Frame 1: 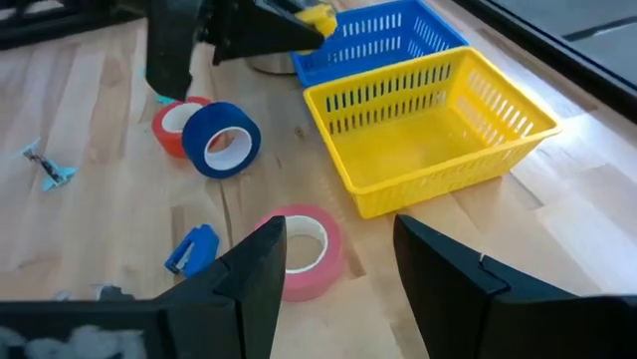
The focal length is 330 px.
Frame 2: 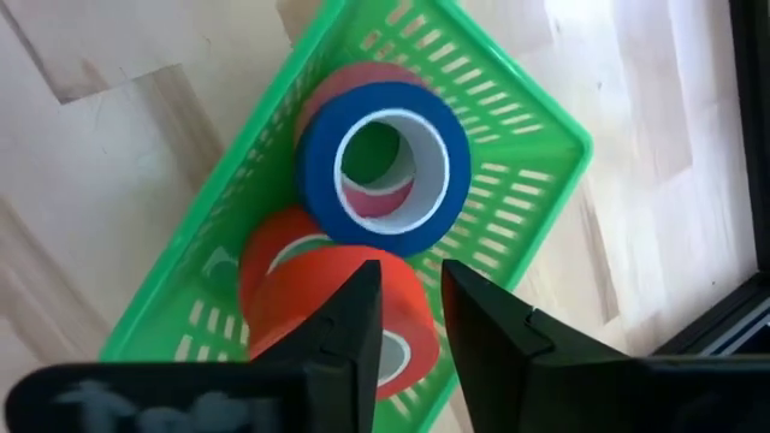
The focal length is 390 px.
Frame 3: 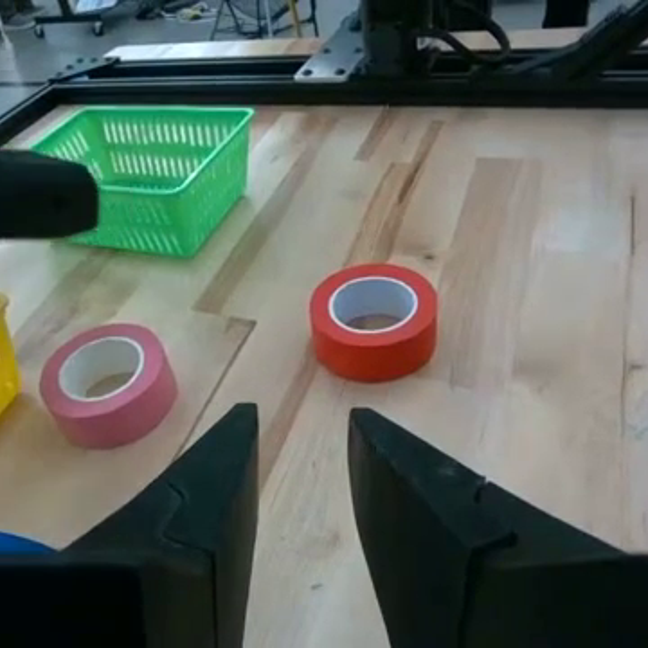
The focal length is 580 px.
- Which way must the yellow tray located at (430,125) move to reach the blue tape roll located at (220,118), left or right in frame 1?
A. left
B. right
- A
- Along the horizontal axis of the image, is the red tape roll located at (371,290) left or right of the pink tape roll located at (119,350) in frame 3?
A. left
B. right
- B
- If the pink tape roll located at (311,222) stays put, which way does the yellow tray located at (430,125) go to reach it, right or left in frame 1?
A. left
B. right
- A
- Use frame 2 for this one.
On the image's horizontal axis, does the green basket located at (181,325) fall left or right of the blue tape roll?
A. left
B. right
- A
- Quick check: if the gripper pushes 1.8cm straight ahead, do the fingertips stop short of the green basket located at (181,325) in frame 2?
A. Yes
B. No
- A
